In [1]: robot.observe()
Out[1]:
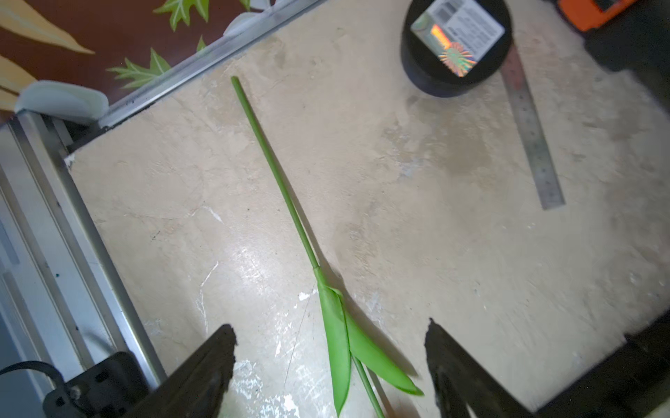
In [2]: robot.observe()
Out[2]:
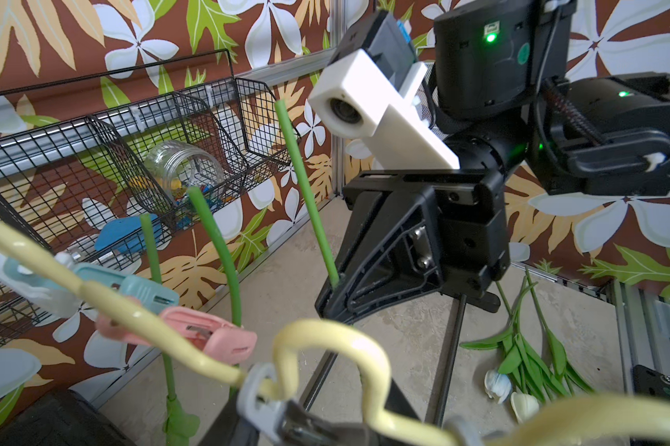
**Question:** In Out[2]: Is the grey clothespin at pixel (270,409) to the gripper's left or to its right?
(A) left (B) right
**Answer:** A

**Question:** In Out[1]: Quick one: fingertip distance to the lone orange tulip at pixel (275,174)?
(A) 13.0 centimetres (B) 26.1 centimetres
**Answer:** A

